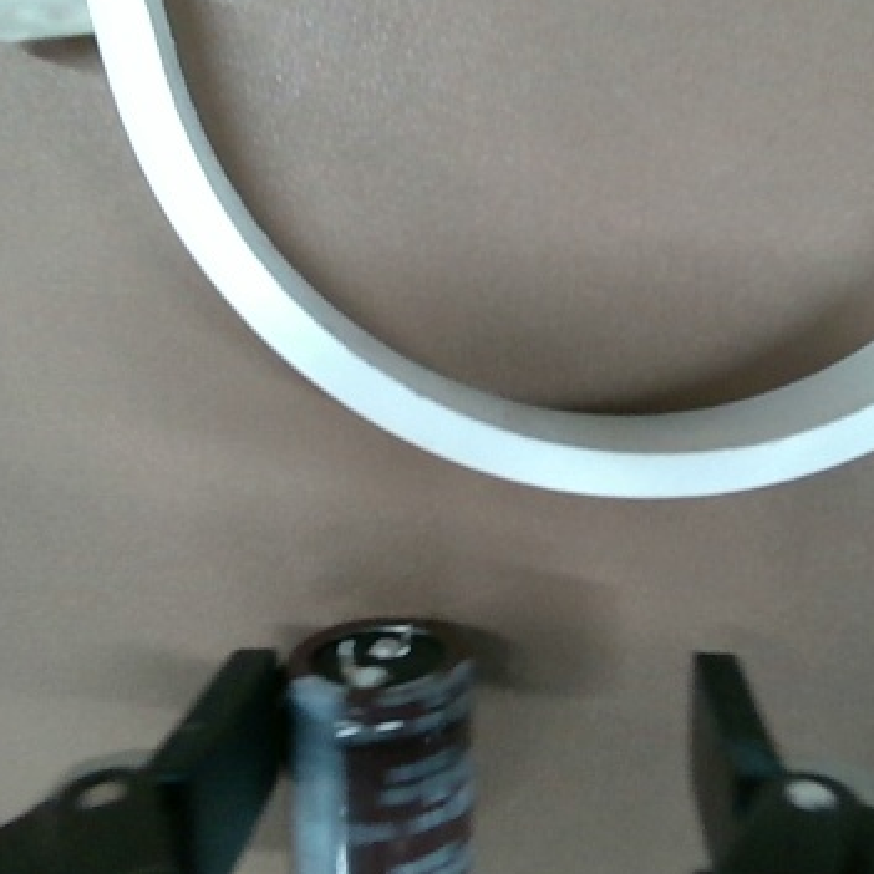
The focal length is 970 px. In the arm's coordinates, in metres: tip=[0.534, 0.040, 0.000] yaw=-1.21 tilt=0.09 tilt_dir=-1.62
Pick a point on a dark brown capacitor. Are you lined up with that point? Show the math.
Dark brown capacitor: pixel (382, 775)
Going straight down, the gripper lands at: (482, 726)
Gap right in the picture ~ -0.015 m
Gap up in the picture ~ 0.006 m, after correcting for the viewing angle (in raw pixels, the point is below the landing spot)
Picture right, in the arm's axes = (cos(yaw), sin(yaw)) = (cos(-1.21), sin(-1.21)) = (0.353, -0.936)
Picture up, in the arm's axes = (-sin(yaw), cos(yaw)) = (0.936, 0.353)
Move = gap right * picture right + gap up * picture up = -0.015 * (0.353, -0.936) + 0.006 * (0.936, 0.353) = (0.000, 0.016) m
Goal = tip + move = (0.534, 0.040) + (0.000, 0.016) = (0.534, 0.056) m
Distance to move = sqrt(0.000**2 + 0.016**2) = 0.016 m
Lined up (within 0.02 m)? 0.016 < 0.02, so yes
